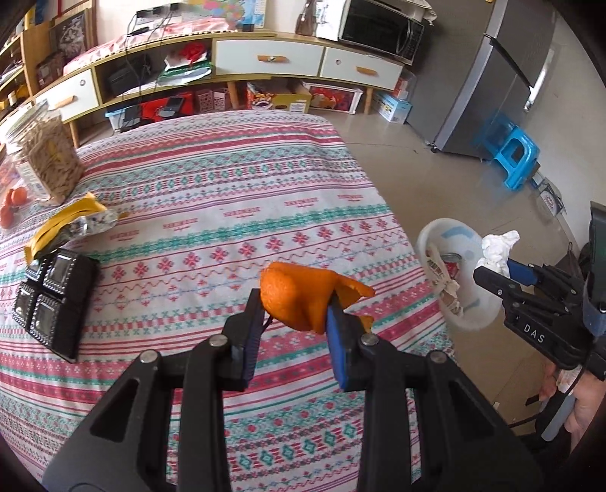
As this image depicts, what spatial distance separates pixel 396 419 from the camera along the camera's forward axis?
3.9cm

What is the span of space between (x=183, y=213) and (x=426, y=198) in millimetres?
916

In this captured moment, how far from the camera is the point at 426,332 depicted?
0.205 m

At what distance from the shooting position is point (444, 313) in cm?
22.9

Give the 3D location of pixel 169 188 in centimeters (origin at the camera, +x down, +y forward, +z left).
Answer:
(-6.2, 25.5, 15.3)

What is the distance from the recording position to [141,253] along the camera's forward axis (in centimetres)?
20.2

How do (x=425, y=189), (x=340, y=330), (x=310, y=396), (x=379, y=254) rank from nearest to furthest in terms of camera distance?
(x=340, y=330) → (x=310, y=396) → (x=379, y=254) → (x=425, y=189)

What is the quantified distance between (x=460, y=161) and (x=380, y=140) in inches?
25.31

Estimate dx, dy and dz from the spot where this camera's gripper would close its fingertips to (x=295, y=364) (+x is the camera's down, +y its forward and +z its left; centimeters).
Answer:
(6.8, 4.0, -0.3)

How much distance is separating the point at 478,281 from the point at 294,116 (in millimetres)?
388

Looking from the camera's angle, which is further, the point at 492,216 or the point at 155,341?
the point at 492,216

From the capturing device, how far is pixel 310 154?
0.326m

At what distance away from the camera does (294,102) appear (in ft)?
3.037

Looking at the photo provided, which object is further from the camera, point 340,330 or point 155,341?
point 155,341

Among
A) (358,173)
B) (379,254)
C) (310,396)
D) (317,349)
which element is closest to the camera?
(310,396)

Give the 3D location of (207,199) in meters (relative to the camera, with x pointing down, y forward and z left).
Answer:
(-0.045, 0.253, 0.098)

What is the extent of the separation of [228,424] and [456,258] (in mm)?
413

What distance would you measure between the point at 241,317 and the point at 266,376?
10.7 centimetres

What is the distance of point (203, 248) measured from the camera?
0.218m

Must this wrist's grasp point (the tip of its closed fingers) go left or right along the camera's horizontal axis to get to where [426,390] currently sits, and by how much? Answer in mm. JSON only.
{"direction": "right", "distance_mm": 42}

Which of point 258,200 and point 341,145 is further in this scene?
point 341,145

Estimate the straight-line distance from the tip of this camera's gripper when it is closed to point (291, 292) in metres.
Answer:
0.037

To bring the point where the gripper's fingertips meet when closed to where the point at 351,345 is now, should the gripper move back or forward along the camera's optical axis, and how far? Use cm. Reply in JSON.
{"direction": "back", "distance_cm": 6.0}

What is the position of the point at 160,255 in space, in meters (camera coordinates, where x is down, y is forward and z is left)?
(0.017, 0.206, 0.133)

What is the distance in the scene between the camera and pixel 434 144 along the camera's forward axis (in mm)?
1082

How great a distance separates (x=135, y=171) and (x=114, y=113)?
2.807 feet

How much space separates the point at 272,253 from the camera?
0.228 meters
